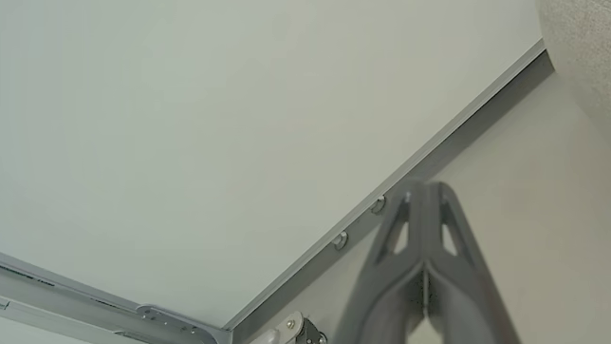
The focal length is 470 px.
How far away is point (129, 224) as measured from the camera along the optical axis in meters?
0.807

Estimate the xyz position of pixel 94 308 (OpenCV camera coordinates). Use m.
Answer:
(-0.346, 0.228, 0.874)

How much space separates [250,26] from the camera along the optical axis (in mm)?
618

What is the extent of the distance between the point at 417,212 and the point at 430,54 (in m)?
0.605

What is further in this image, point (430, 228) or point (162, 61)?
point (162, 61)

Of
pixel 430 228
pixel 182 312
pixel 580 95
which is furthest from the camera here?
pixel 182 312

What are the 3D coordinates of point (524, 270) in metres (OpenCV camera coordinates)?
(0.280, 0.129, 0.563)

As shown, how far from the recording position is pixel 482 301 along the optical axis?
0.224 feet

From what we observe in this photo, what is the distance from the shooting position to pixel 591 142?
0.564 meters

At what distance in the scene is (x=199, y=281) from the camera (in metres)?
0.898

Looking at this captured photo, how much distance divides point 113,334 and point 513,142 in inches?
27.78

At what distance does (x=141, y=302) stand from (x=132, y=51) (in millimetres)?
485

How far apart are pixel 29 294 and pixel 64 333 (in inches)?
3.83

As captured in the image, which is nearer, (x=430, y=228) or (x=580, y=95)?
(x=430, y=228)

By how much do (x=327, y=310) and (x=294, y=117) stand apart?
0.373m

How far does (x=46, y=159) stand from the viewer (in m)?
0.723

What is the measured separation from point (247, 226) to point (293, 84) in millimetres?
277

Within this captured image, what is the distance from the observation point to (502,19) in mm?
615

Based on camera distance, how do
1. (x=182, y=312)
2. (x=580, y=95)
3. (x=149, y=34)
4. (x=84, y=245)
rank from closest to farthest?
(x=580, y=95) < (x=149, y=34) < (x=84, y=245) < (x=182, y=312)

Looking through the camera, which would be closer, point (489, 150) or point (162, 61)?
point (162, 61)

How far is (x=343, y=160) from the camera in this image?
75.2 centimetres

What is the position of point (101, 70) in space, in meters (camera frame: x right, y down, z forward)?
(-0.253, -0.129, 0.647)

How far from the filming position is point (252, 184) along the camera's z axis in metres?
0.771
